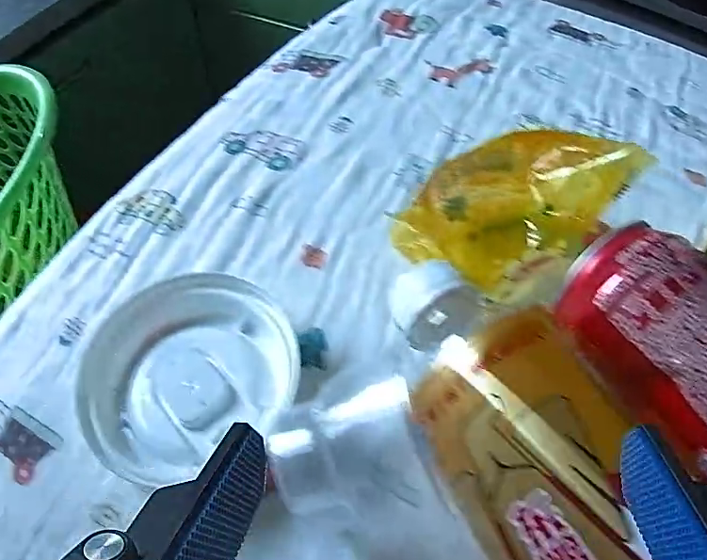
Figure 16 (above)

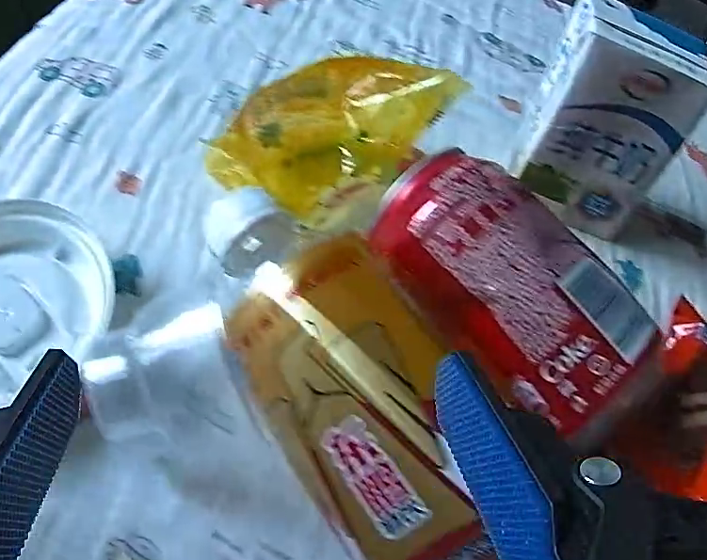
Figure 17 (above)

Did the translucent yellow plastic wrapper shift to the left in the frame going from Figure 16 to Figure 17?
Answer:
yes
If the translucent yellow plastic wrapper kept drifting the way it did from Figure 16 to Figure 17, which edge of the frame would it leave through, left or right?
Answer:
left
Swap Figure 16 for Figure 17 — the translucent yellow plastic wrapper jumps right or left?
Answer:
left
